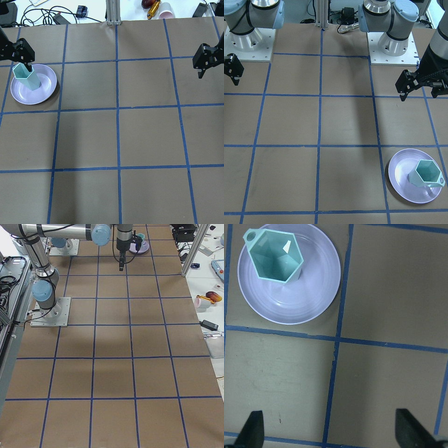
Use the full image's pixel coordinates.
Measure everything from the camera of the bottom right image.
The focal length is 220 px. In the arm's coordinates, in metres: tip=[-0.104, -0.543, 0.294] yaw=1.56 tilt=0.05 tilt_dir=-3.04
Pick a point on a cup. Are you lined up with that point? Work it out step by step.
Cup: pixel (276, 256)
Where the gripper would land: (319, 354)
Error right in the picture: about -0.080 m
Error up in the picture: about 0.200 m
Picture right, in the arm's axes = (cos(yaw), sin(yaw)) = (cos(1.56), sin(1.56)) = (0.011, 1.000)
Picture up, in the arm's axes = (-sin(yaw), cos(yaw)) = (-1.000, 0.011)
Move = error right * picture right + error up * picture up = -0.080 * (0.011, 1.000) + 0.200 * (-1.000, 0.011) = (-0.201, -0.078) m
Target = tip + move = (-0.104, -0.543) + (-0.201, -0.078) = (-0.305, -0.621) m
Length of the move = sqrt((-0.201)^2 + (-0.078)^2) = 0.216 m
Lined up (within 0.02 m)? 0.216 >= 0.02, so no
